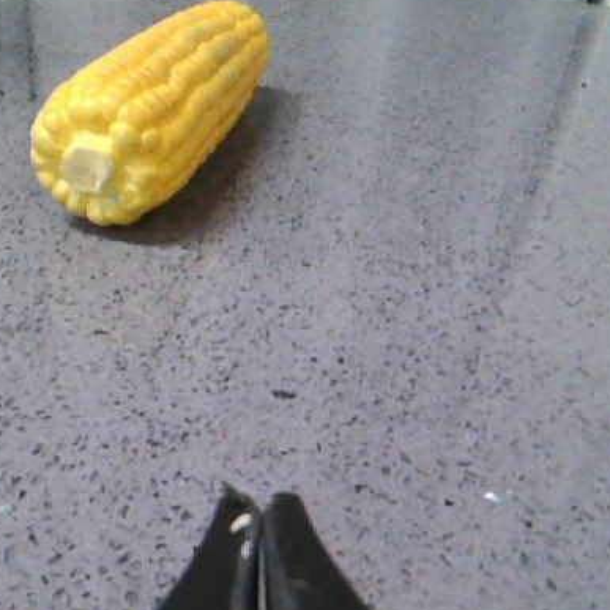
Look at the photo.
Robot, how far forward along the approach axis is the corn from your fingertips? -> About 139 mm, forward only.
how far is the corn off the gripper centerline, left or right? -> 39 mm left.
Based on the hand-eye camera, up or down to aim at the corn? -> Up from the camera's view.
